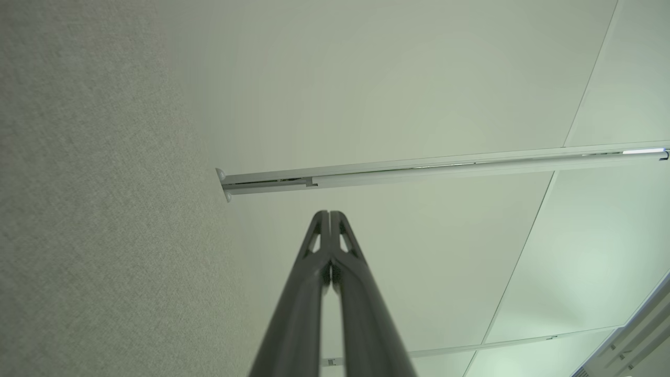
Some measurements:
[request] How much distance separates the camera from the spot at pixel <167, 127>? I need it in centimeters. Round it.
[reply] 27 cm
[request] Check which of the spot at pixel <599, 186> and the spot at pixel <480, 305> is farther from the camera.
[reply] the spot at pixel <480, 305>
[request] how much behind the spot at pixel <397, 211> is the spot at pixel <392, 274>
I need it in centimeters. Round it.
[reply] 15 cm
